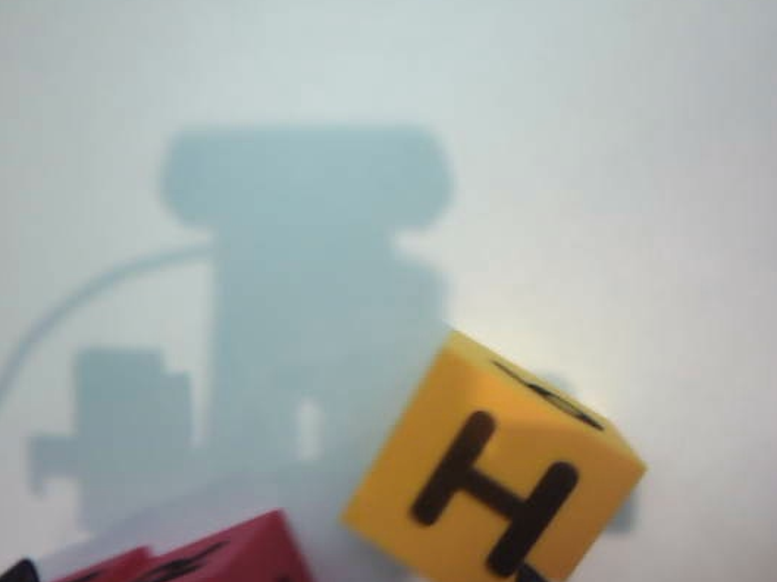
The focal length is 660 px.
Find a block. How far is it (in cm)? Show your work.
Location: (495, 473)
Edges: (397, 424), (589, 544)
Size in pixels = sqrt((589 - 397)^2 + (544 - 424)^2) = 226 px
Physical size: about 4.7 cm
Depth = focal length * physical size / size in pixels = 660 * 4.7 / 226 = 13.7 cm
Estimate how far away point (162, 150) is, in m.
0.205
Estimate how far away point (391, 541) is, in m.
0.152
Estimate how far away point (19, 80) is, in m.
0.213
